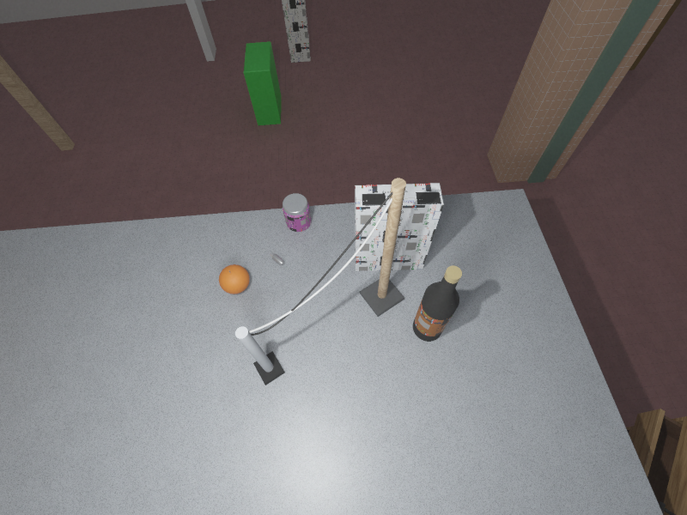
I'd like the distance from the camera to the box at (410, 227).
A. 1.883 metres B. 0.877 metres C. 4.045 metres D. 8.685 metres
Answer: B. 0.877 metres
What's the camera depth reading for the bottle at (437, 305)?
A. 6.299 metres B. 0.781 metres C. 1.566 metres D. 3.141 metres
Answer: B. 0.781 metres
Need the farther of the jar at (296, 212) and pixel (635, 259) from the camera.
A. the jar at (296, 212) B. pixel (635, 259)
Answer: B. pixel (635, 259)
Say the depth of pixel (279, 293).
A. 1.029 metres B. 0.684 metres C. 1.547 metres
Answer: A. 1.029 metres
What's the range from the camera to pixel (139, 335)?
A. 0.977 metres B. 1.981 metres C. 1.391 metres D. 2.822 metres
Answer: A. 0.977 metres
Estimate how far from the lens pixel (360, 269) is.
A. 1.047 metres B. 1.467 metres
Answer: A. 1.047 metres
Find the distance between pixel (599, 421) and the camera.
A. 0.846 metres B. 1.361 metres
Answer: A. 0.846 metres
